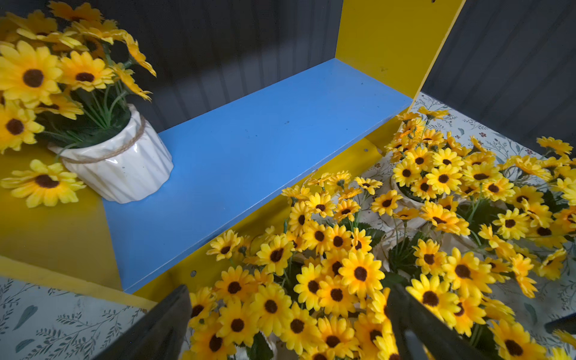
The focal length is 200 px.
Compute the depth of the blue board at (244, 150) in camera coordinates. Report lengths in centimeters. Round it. About 30 centimeters.
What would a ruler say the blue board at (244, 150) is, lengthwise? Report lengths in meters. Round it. Roughly 0.49 meters at its longest.
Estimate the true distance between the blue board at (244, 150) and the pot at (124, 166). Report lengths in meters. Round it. Estimated: 0.14 meters.
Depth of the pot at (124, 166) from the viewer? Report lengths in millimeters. Depth: 214 millimeters.
